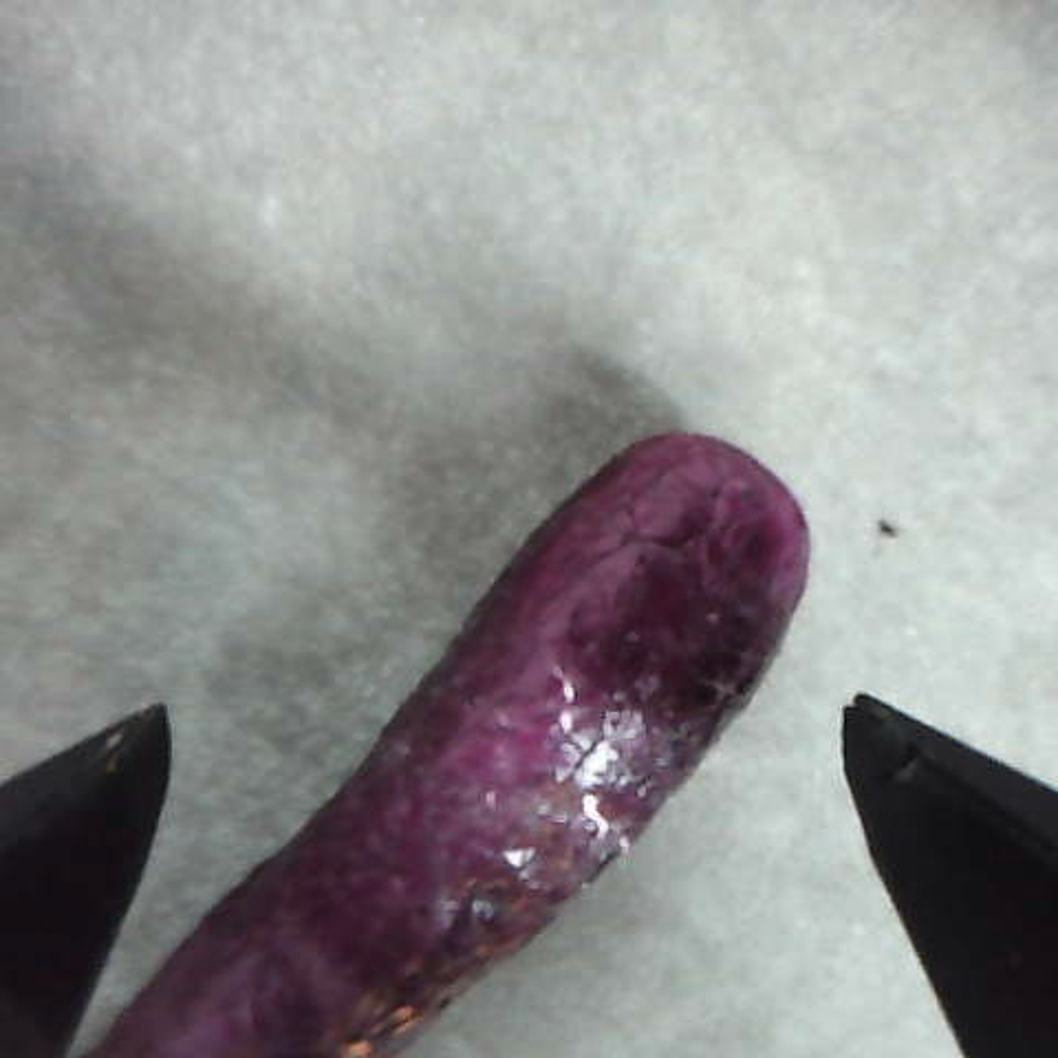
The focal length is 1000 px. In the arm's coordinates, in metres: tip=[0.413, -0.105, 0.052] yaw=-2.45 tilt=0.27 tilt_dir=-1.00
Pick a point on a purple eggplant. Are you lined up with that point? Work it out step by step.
Purple eggplant: at (589, 682)
Going straight down, the gripper lands at: (509, 726)
Offset right in the picture: about 0.011 m
Offset up in the picture: about 0.005 m
Picture right, in the arm's axes = (cos(yaw), sin(yaw)) = (cos(-2.45), sin(-2.45)) = (-0.770, -0.638)
Picture up, in the arm's axes = (-sin(yaw), cos(yaw)) = (0.638, -0.770)
Move = offset right * picture right + offset up * picture up = 0.011 * (-0.770, -0.638) + 0.005 * (0.638, -0.770) = (-0.005, -0.011) m
Goal = tip + move = (0.413, -0.105) + (-0.005, -0.011) = (0.408, -0.116) m
Length of the move = sqrt((-0.005)^2 + (-0.011)^2) = 0.012 m
Lined up (within 0.02 m)? 0.012 < 0.02, so yes
